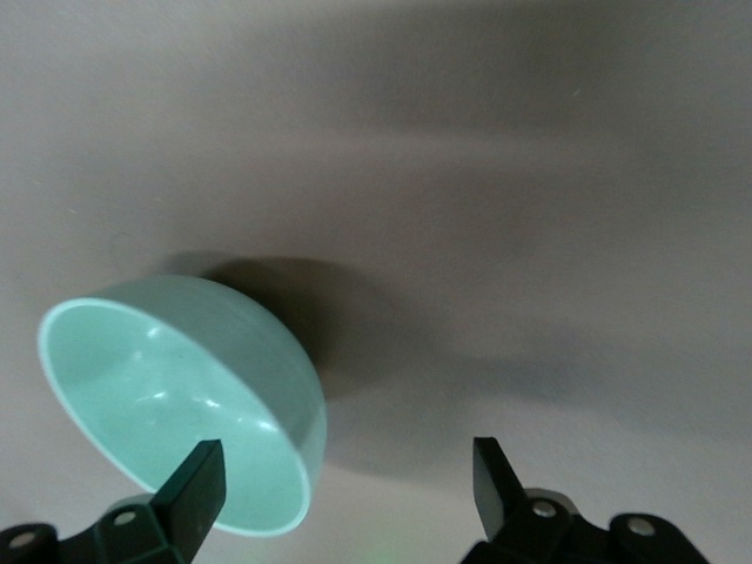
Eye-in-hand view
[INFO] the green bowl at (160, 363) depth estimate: 24cm
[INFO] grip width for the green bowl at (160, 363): 12cm
